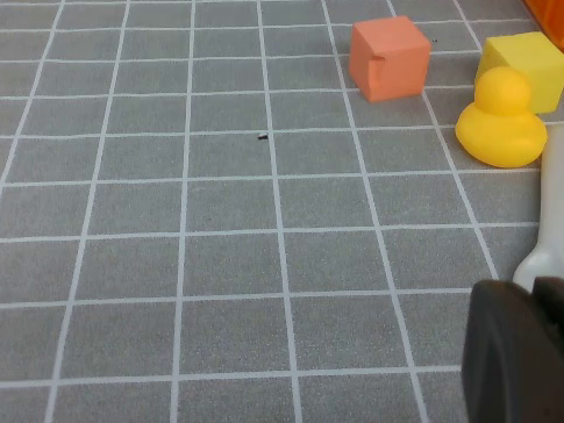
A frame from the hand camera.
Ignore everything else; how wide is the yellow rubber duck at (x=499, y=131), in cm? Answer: Around 4.5 centimeters across.
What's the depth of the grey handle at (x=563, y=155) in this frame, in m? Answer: About 0.405 meters.
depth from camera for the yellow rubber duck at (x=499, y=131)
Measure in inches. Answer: Around 15.4 inches.
